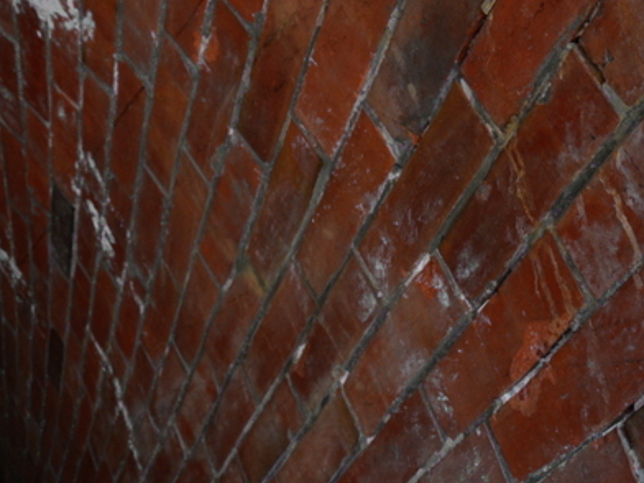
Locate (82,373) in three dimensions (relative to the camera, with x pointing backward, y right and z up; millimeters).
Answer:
(-3415, -752, -414)

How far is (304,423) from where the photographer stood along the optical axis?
208 cm

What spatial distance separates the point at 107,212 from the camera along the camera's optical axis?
8.83ft

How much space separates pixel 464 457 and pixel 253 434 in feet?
2.48

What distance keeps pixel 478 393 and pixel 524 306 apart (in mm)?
177

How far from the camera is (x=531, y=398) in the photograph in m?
1.50

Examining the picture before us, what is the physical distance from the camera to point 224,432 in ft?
8.13

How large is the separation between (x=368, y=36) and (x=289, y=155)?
32cm

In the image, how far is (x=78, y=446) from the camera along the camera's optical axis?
152 inches

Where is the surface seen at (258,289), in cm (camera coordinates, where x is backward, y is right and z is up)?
(-212, -12, -9)

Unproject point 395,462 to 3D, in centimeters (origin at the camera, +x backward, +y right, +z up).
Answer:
(-181, 12, -36)

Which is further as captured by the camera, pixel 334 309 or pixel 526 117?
pixel 334 309

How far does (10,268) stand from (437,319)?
2.38m

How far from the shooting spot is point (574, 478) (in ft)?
4.78

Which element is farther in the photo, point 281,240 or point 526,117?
point 281,240

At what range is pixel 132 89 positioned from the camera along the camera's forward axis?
2300 mm

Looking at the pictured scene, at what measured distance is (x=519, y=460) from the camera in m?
1.54

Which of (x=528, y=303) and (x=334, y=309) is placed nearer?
(x=528, y=303)

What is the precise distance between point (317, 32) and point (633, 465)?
0.78 m

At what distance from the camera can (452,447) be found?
1.67 m

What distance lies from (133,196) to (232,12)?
0.73m
